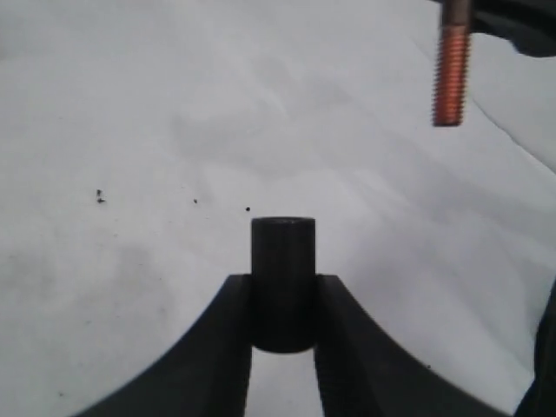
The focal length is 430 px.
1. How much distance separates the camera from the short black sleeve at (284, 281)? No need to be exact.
11 centimetres
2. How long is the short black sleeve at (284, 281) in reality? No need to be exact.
3 centimetres
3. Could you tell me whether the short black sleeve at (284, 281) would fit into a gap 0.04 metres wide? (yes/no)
yes
